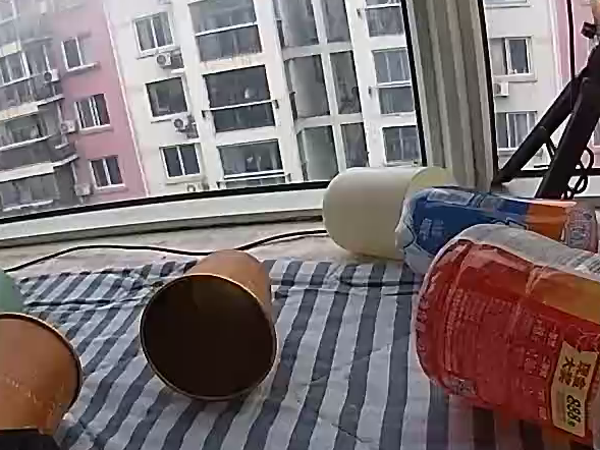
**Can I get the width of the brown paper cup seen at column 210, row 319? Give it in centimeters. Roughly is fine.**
7 centimeters

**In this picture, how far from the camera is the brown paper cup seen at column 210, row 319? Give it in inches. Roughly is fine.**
14 inches

